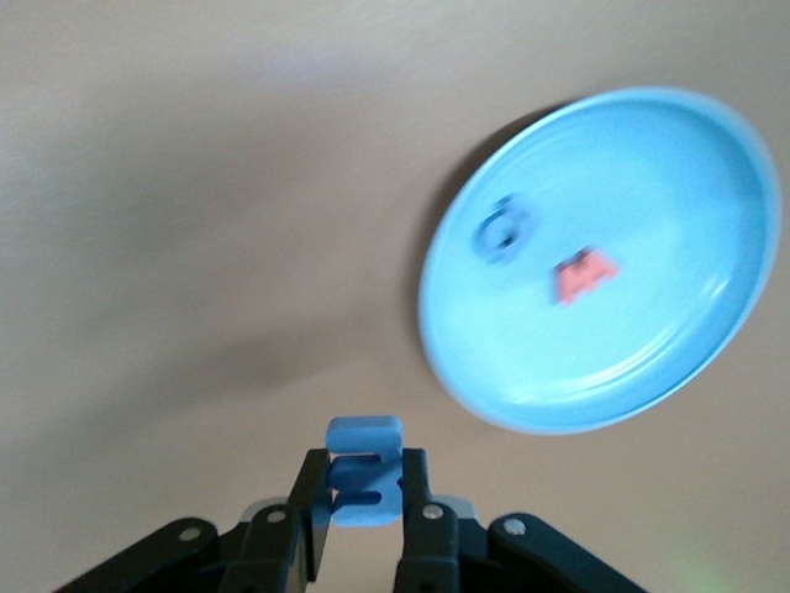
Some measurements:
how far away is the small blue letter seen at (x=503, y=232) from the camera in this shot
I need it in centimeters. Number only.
25.1
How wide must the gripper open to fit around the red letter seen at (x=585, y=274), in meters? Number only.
0.021
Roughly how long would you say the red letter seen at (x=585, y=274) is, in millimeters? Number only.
33
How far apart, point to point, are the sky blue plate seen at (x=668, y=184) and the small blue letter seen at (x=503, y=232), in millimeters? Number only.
93
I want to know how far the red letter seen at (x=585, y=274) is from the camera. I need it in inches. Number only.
10.5
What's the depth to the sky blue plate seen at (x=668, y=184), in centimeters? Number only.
25.4
